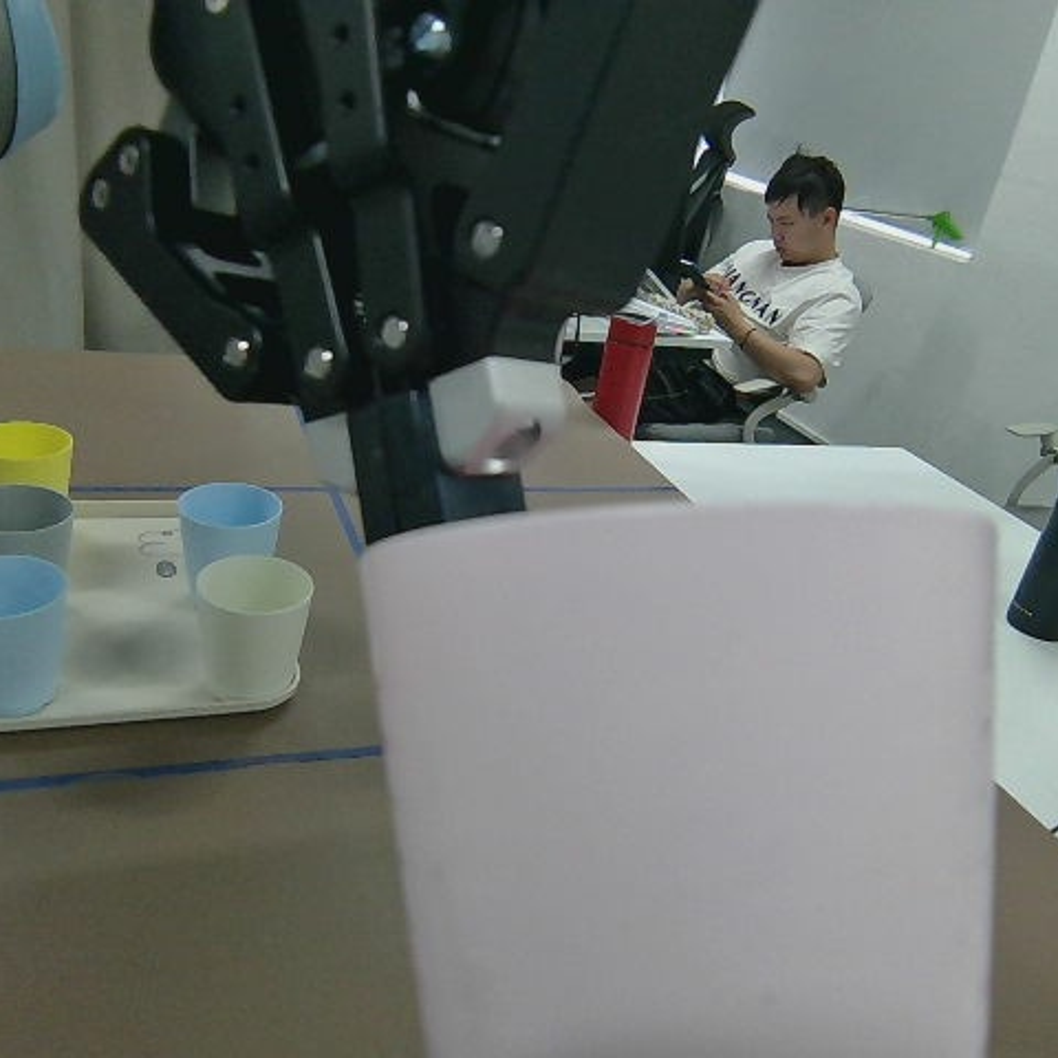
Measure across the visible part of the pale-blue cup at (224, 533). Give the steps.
Real span ≈ 7.1 cm
Opposite edges: (181, 539), (278, 527)
Span in the image = sqrt((278 - 181)^2 + (539 - 527)^2) = 98 px
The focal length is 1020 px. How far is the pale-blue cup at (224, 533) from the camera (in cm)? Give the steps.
Distance from the camera = focal length * real span / span in the image = 1020 * 7.1 / 98 = 73.9 cm
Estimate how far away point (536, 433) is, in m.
0.18
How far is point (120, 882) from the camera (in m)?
0.55
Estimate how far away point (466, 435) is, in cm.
17.3
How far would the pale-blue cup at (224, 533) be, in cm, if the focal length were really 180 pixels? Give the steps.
Distance from the camera = focal length * real span / span in the image = 180 * 7.1 / 98 = 13.0 cm
